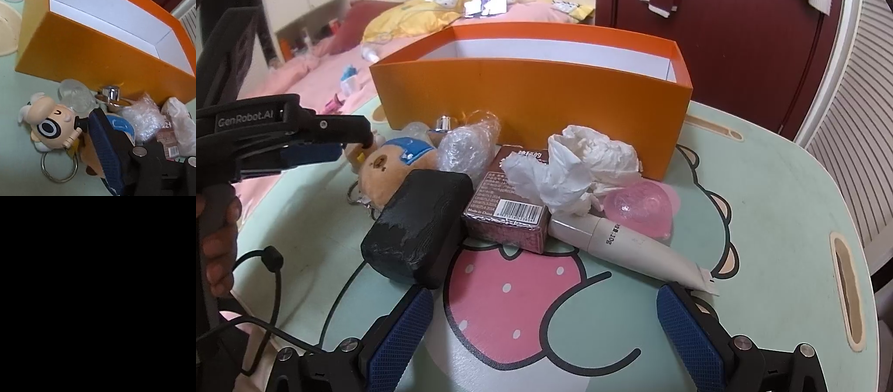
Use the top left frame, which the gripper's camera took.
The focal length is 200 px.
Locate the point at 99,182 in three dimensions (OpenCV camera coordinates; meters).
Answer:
(0.005, 0.070, 0.156)

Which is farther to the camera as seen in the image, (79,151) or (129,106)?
(129,106)

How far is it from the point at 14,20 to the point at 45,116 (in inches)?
4.82

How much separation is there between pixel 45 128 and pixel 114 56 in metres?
0.07

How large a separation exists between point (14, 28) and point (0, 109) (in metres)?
0.10

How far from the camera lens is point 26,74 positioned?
0.512 feet

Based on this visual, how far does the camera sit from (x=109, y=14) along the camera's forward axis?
264mm

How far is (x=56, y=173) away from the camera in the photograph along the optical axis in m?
0.14

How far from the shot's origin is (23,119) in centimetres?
13.4

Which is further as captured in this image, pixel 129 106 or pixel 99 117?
pixel 129 106

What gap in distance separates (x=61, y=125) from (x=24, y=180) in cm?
4.7

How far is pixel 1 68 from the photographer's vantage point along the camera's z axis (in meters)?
0.14

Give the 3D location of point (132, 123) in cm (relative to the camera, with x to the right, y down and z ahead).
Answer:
(3.2, 2.3, 17.6)

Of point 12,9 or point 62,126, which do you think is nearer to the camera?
point 62,126

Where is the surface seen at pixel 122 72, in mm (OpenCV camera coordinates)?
(21, -21, 172)

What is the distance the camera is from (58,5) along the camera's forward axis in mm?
225

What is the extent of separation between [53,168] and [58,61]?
8.0 cm

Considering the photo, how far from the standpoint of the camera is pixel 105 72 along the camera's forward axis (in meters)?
0.17

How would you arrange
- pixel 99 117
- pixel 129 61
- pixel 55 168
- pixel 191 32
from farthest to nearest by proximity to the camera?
1. pixel 191 32
2. pixel 129 61
3. pixel 55 168
4. pixel 99 117

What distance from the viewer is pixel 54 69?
155mm

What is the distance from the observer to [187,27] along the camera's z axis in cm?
92.0

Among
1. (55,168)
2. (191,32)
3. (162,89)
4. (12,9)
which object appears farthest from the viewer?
(191,32)

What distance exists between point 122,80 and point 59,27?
0.09 meters
